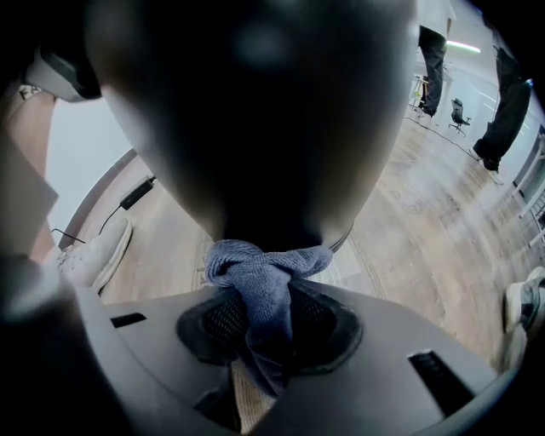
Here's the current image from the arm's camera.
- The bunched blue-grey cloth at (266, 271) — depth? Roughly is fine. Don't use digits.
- Sixty-one millimetres.
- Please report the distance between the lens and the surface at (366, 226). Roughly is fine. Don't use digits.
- One hundred forty-seven millimetres.
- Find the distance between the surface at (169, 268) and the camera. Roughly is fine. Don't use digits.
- One hundred forty-eight millimetres.
